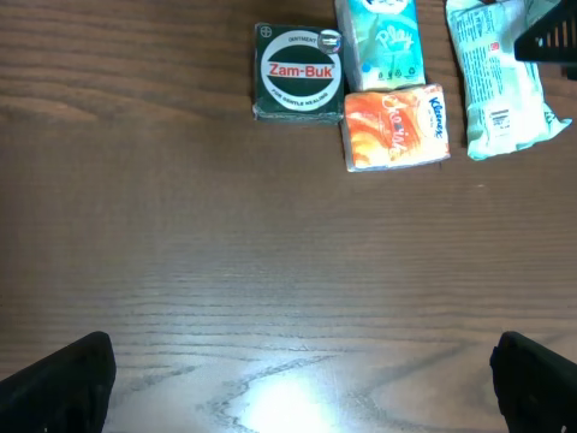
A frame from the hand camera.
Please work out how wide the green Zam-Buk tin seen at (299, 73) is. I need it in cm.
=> Probably around 6.0 cm.
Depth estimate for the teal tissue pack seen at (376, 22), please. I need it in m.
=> Close to 0.268 m.
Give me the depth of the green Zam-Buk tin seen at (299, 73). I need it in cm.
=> The depth is 26.9 cm.
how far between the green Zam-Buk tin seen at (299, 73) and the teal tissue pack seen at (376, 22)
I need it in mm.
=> roughly 64 mm
